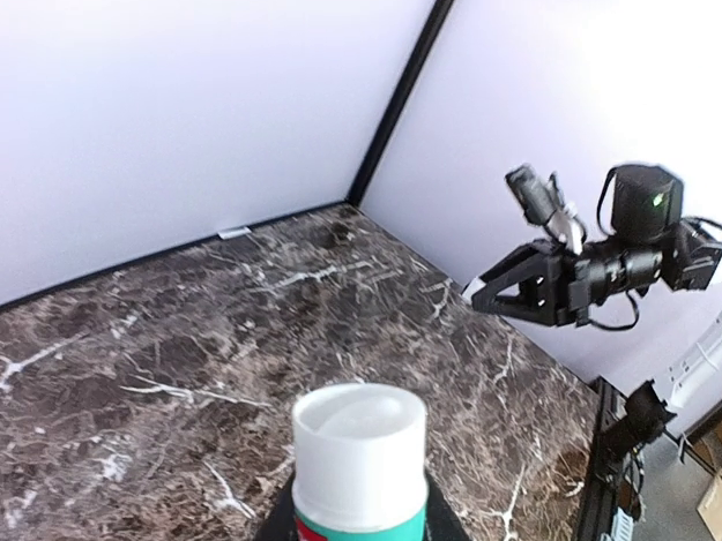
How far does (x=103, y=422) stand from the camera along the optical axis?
31.8cm

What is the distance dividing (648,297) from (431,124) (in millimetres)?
599

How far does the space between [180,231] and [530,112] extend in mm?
687

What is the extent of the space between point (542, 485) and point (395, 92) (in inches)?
31.89

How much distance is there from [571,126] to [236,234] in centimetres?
66.1

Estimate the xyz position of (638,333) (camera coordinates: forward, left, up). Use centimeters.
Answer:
(69.6, -59.1, -13.4)

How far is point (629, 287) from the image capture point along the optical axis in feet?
1.078

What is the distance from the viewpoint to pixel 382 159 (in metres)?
0.928

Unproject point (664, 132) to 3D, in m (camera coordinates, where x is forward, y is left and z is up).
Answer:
(0.560, -0.570, 0.258)

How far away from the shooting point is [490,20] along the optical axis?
0.683m

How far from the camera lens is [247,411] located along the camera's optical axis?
1.334 ft

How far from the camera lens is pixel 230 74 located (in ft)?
1.557

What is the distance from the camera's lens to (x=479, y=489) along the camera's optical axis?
43.2cm

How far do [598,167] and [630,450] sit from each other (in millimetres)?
525

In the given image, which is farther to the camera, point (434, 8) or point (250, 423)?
point (434, 8)

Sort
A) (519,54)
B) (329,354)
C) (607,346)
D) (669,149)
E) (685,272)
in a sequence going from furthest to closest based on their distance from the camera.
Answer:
(607,346) > (519,54) > (669,149) > (329,354) > (685,272)

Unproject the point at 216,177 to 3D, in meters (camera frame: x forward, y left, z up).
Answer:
(0.578, 0.224, 0.146)

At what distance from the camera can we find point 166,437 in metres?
0.340

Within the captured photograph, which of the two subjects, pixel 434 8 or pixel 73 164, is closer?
pixel 73 164

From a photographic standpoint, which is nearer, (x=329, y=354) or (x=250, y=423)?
(x=250, y=423)

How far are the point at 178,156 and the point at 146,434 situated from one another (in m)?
0.361

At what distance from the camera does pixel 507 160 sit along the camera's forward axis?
0.763m

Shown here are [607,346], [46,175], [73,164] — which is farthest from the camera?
[607,346]
